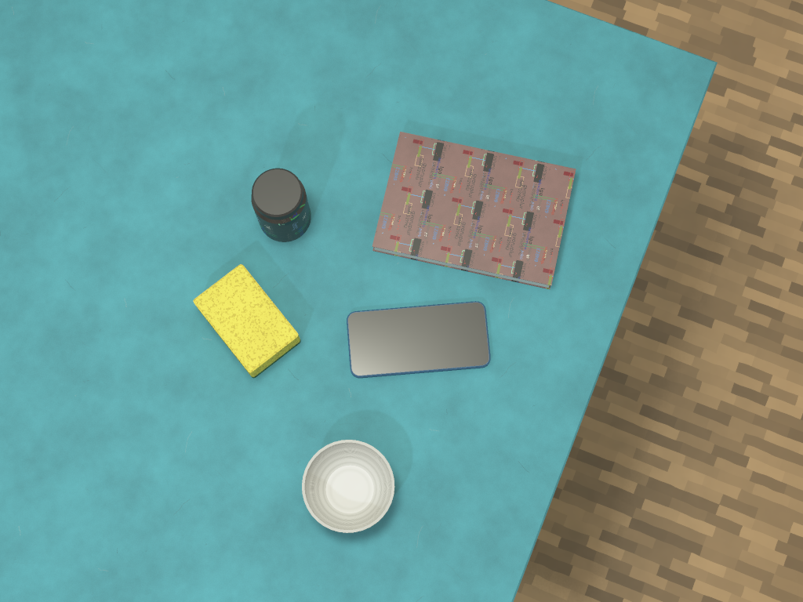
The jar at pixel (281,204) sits 4.9 feet from the camera.
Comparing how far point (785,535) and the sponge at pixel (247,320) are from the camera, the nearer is the sponge at pixel (247,320).
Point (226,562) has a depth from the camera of 5.0 feet.
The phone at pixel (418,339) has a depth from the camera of 5.1 feet.
